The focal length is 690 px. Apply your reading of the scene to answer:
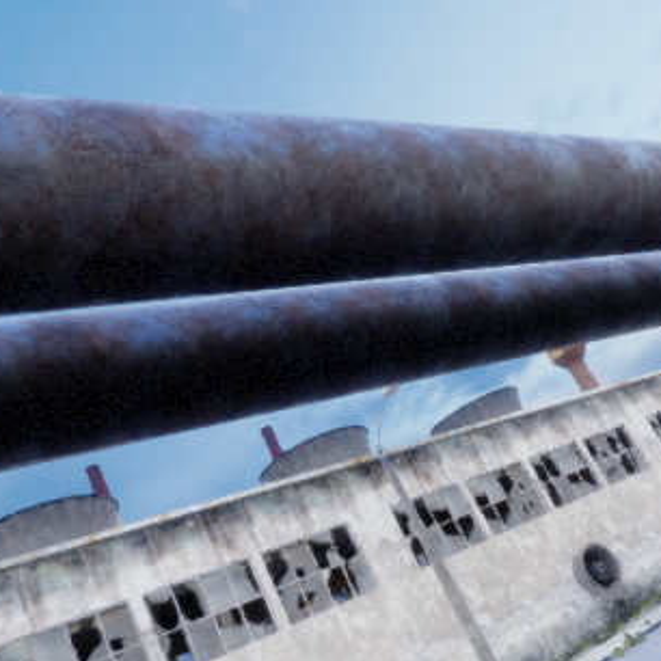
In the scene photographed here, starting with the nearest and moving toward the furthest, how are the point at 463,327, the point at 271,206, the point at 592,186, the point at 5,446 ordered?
1. the point at 271,206
2. the point at 5,446
3. the point at 592,186
4. the point at 463,327

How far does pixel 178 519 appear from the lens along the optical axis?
2168 cm

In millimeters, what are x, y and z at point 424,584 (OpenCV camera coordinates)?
(3442, 9304, 24112)

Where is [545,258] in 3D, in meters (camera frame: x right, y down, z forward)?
(1.00, -0.32, 3.26)

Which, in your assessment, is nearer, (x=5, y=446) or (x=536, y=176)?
(x=5, y=446)

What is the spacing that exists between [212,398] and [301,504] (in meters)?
21.8

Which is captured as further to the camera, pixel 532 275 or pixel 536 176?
pixel 532 275

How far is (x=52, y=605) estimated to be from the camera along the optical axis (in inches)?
735

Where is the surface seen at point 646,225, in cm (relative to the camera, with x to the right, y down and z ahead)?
(157, -50, 350)

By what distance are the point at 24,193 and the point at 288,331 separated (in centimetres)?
159

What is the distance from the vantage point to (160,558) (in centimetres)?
2073

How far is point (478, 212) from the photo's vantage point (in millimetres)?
2728

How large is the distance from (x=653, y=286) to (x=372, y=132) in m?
3.37

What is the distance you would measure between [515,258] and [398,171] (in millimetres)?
873

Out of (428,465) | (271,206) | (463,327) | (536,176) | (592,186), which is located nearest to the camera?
(271,206)

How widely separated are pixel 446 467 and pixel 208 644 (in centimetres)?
1911

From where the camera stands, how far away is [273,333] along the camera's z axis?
125 inches

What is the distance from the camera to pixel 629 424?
3505 cm

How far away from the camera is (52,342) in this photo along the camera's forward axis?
8.73ft

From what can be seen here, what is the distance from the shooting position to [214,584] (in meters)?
23.6

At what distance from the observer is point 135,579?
2000 cm

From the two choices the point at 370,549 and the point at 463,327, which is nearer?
the point at 463,327

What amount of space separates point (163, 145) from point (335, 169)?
58 cm
